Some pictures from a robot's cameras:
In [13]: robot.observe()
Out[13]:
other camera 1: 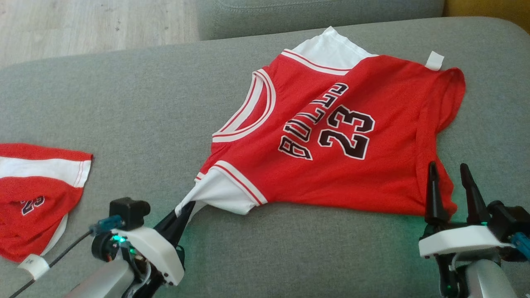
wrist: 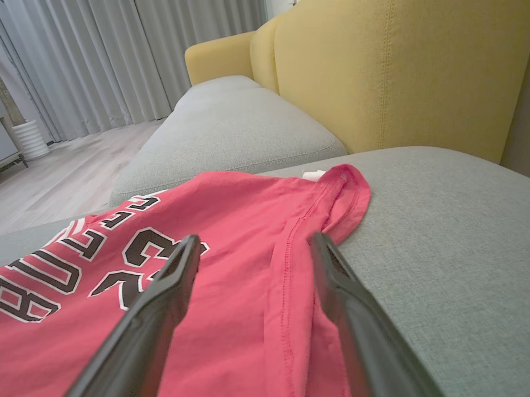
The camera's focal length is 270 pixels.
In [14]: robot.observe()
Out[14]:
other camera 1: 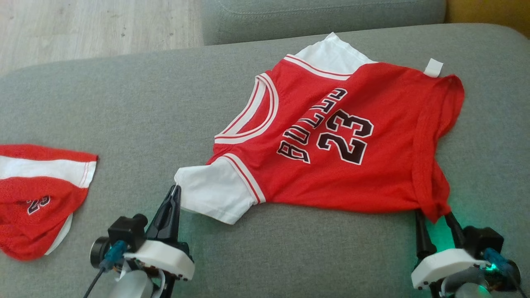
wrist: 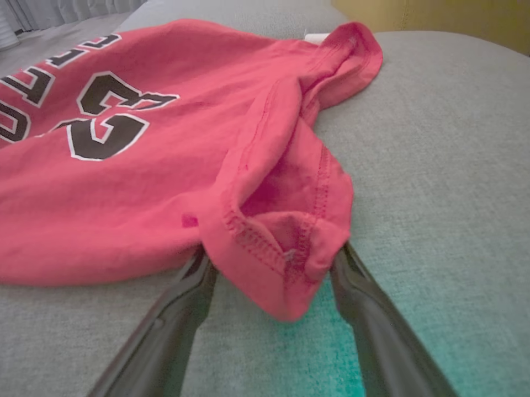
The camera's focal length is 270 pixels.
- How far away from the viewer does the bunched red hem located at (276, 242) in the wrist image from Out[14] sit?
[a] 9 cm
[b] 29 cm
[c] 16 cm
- [a] 9 cm
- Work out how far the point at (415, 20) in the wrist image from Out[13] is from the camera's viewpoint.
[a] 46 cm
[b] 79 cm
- [a] 46 cm
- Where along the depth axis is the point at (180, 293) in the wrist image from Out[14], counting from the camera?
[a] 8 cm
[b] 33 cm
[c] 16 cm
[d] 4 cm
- [a] 8 cm
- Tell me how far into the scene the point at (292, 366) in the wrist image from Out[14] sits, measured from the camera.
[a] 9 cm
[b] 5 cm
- [a] 9 cm
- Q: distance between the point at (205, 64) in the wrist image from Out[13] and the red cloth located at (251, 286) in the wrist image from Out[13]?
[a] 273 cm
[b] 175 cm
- [a] 273 cm
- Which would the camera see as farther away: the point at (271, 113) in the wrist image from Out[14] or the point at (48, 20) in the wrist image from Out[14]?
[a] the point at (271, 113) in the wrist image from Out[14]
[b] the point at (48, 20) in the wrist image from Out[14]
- [b] the point at (48, 20) in the wrist image from Out[14]
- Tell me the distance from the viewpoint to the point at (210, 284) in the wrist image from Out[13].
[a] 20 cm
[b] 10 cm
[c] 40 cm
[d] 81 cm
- [a] 20 cm
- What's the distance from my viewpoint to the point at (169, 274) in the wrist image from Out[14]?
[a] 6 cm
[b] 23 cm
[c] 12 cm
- [c] 12 cm
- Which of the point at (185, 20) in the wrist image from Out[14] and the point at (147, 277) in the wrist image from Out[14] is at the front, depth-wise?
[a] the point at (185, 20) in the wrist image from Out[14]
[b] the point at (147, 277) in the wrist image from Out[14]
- [b] the point at (147, 277) in the wrist image from Out[14]
